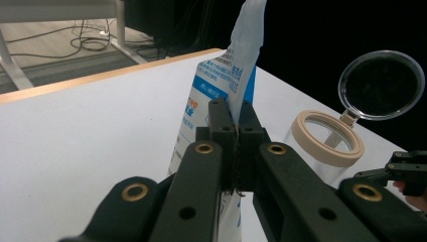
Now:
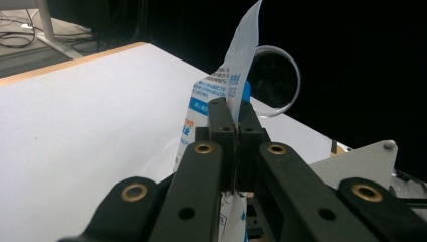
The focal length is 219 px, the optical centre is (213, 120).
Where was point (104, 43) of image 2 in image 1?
[163, 50]
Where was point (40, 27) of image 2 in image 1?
[114, 34]
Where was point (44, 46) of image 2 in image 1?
[115, 51]
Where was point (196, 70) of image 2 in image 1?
[271, 76]
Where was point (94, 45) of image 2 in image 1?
[155, 52]
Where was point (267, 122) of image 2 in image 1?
hidden
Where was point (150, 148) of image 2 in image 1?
hidden
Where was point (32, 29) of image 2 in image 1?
[108, 36]
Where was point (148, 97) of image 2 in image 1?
hidden
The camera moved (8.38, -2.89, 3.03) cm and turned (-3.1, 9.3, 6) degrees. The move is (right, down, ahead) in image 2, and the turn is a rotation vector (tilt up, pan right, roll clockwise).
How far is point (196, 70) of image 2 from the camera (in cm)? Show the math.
Match in image 1: (271, 76)
Lens distortion: small
With the camera's turn undone = (271, 76) rotated by (3.1, -9.3, -6) degrees = (229, 61)
Shift in x = 229 - 196 = 33 px
Pixels from centre = 229 - 213 = 16 px
Depth = (focal length · move right - pixels from centre · move ahead) / shift = (219 · 8.38 - 16 · 3.03) / 33 = (1835.22 - 48.48) / 33 = 1786.74 / 33 = 54.1 cm
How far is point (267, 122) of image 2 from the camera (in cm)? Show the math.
Match in image 1: hidden, so can't triangulate
Depth by eye ≈ 44.8 cm
